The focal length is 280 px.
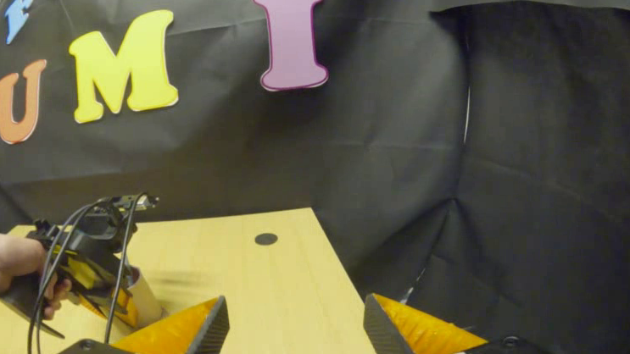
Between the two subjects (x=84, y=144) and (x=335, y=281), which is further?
(x=84, y=144)

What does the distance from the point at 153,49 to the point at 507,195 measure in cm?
91.6

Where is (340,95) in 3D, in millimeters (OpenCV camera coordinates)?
(62, -216, 622)

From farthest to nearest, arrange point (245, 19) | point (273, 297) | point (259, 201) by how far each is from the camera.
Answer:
1. point (259, 201)
2. point (245, 19)
3. point (273, 297)

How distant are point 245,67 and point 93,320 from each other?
66.0 centimetres

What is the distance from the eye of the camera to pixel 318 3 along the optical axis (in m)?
0.533

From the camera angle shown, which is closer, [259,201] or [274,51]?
[274,51]

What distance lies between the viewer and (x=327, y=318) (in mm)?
366

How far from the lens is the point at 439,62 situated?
588 mm

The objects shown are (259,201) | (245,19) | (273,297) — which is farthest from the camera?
(259,201)

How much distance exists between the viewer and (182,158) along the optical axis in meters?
0.634

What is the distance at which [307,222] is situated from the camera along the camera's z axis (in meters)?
0.669

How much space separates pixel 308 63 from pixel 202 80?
0.804 feet

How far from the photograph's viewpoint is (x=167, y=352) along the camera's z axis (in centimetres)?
7.4

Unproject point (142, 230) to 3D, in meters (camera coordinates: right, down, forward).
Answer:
(-0.464, 0.157, 0.636)

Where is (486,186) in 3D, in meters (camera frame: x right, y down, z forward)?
(0.421, 0.016, 0.593)

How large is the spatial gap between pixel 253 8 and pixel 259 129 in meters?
0.337

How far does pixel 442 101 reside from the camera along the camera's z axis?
24.37 inches

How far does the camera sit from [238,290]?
43.3 centimetres

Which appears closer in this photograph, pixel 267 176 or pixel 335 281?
pixel 335 281

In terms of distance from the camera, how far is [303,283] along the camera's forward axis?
17.76 inches

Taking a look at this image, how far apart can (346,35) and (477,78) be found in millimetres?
334

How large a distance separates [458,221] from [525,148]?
30.8 centimetres
